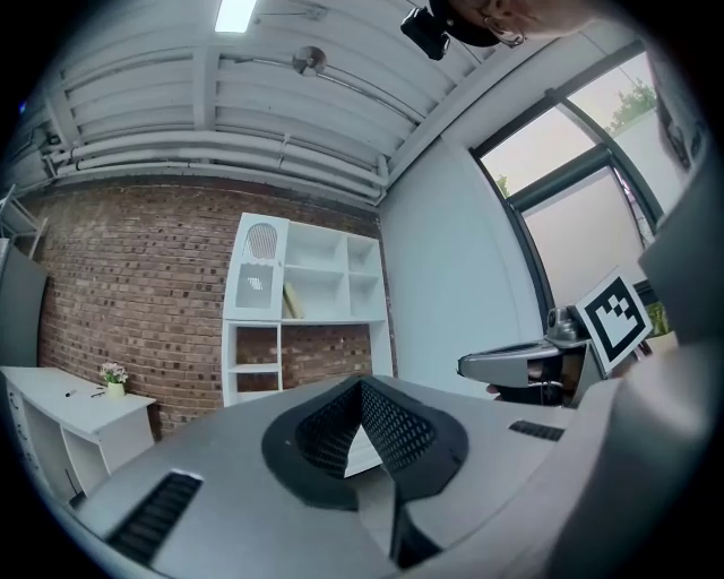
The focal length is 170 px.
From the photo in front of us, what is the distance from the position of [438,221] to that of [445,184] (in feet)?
1.059

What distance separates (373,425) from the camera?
0.274 ft

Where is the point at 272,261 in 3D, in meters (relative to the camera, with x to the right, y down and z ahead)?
(-0.524, -0.162, 0.915)

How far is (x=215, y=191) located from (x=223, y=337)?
1.323 meters

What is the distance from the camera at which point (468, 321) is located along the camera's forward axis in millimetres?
1035

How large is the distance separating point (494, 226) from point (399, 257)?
0.891m

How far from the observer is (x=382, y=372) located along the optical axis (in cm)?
122.4

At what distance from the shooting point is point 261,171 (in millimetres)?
1213

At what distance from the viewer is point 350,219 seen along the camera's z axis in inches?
68.39

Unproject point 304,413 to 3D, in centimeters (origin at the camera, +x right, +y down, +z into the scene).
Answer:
(-2.5, 5.3, 6.2)

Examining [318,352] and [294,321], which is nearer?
[294,321]

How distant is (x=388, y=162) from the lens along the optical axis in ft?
5.340

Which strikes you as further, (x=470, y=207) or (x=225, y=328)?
(x=470, y=207)

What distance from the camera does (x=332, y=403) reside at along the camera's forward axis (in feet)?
0.248

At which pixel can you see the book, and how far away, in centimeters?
(291, 299), 95.7 centimeters

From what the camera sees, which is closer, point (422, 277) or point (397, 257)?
point (422, 277)

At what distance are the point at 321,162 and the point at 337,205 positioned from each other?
20.97 inches

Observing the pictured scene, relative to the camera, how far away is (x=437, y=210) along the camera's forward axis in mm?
1283
